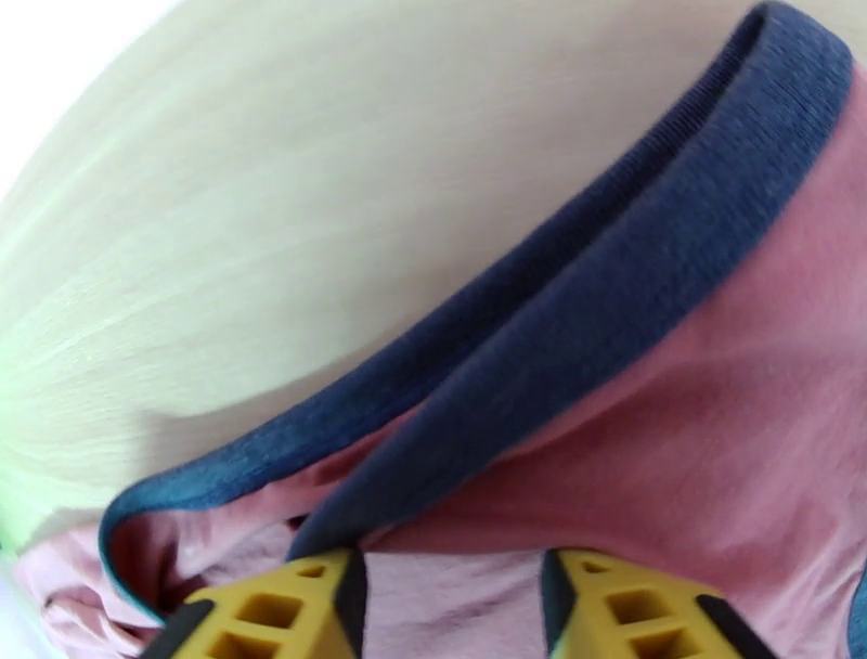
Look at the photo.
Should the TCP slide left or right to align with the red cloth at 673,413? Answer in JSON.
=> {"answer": "right"}
